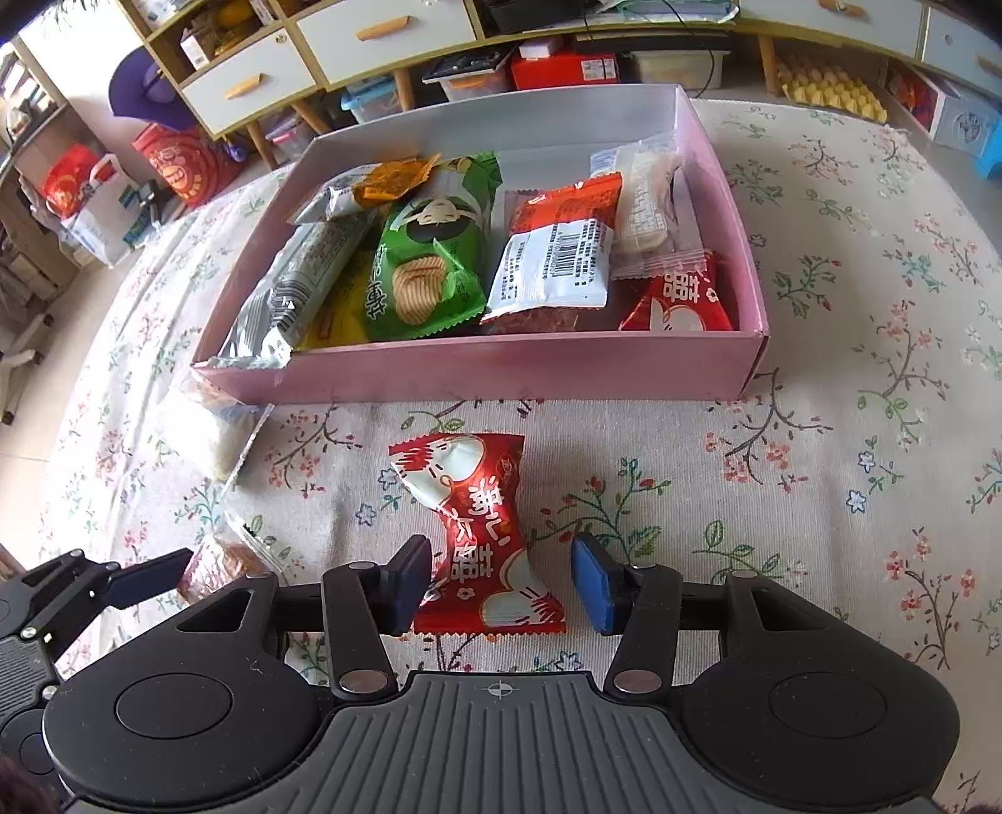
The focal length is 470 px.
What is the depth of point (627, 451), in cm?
17.7
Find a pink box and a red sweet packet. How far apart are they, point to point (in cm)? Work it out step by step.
Pink box: at (501, 369), depth ≈ 17.4 cm
Red sweet packet: at (482, 532), depth ≈ 13.7 cm
Gap across the image ≈ 5.3 cm
Depth gap = 17.4 − 13.7 = 3.7 cm
Straight-line distance = √(gap across the image² + depth gap²) = √(5.3² + 3.7²) = 6.5 cm
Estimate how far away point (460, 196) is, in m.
0.20
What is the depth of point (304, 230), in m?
0.20
